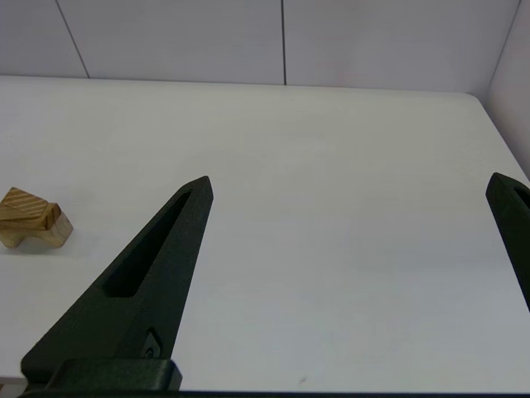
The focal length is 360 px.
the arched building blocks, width 7.1 cm
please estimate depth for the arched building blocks 37.3 cm
